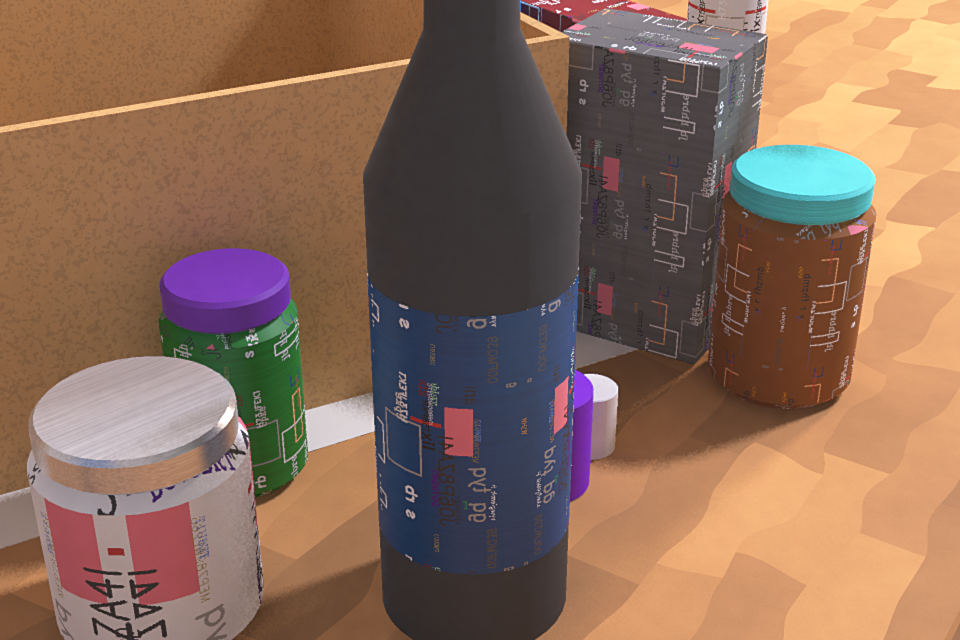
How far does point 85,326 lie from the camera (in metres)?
0.599

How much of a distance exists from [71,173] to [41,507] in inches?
5.94

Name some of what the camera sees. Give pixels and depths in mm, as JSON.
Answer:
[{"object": "jar", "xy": [246, 346], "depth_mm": 569}]

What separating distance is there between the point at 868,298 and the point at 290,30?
0.413 metres

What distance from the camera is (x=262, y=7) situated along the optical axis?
2.903 feet

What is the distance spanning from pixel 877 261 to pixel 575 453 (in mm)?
316

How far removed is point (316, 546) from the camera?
22.94 inches

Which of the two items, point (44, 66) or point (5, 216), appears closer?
point (5, 216)

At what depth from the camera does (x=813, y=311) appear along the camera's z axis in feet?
2.114

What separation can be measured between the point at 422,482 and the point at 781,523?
0.623ft

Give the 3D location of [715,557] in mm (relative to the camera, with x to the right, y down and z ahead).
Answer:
(101, 101, 576)

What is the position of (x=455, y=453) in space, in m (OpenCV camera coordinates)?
(-0.009, 0.047, 0.479)

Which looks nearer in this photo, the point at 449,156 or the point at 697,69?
the point at 449,156

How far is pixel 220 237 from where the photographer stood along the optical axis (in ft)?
2.008

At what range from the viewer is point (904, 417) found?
67.1 cm

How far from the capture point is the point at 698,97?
647 millimetres

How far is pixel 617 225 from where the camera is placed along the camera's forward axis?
2.304 ft
